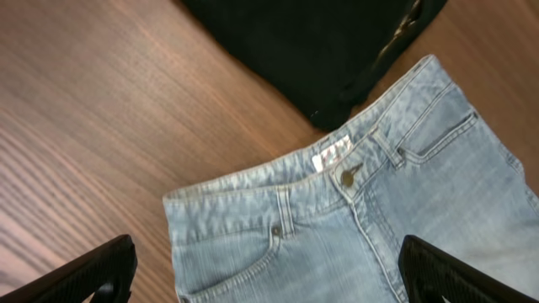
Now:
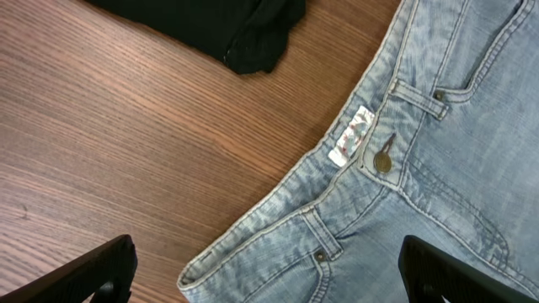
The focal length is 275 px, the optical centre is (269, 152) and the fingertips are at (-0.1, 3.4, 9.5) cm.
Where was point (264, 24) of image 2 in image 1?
[345, 101]
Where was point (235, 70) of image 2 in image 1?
[315, 123]
